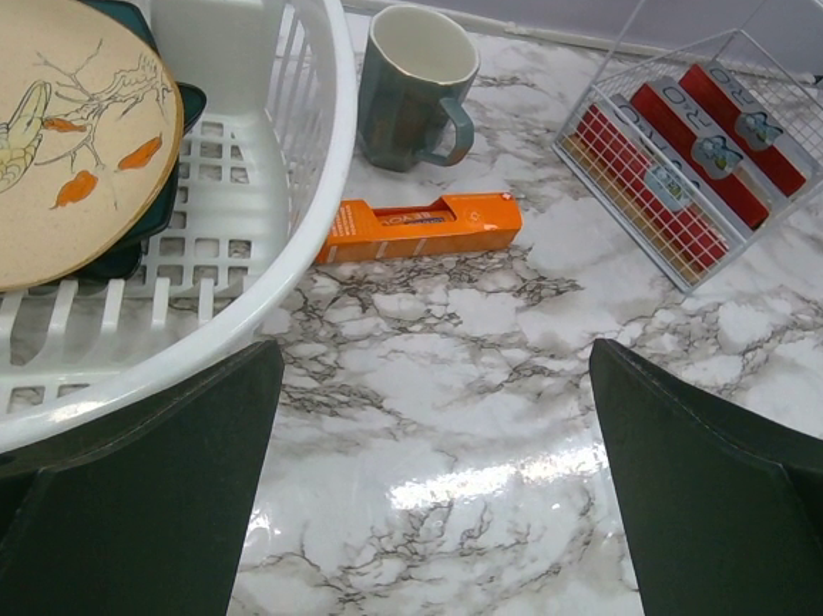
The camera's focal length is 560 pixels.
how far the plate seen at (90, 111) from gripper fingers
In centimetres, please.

About 30.5 centimetres.

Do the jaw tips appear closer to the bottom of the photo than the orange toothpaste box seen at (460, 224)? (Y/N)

Y.

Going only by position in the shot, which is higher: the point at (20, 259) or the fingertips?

The point at (20, 259).

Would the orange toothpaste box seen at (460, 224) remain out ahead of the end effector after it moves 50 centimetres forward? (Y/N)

N.

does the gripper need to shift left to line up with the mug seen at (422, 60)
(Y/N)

Y.

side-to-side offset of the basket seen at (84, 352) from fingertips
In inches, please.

Left: 8.2 inches.

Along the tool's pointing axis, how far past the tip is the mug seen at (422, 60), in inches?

About 12.6 inches.

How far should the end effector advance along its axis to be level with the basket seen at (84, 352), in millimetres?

About 92 millimetres.

